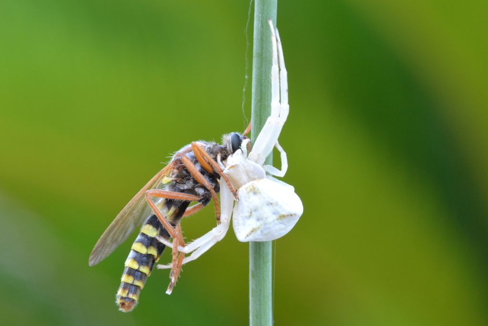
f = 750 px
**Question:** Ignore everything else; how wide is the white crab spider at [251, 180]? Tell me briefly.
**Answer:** Looks like 6 millimeters.

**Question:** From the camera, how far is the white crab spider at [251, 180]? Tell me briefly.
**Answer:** 52 millimeters, roughly.

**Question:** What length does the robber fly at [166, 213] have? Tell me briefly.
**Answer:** close to 17 millimeters

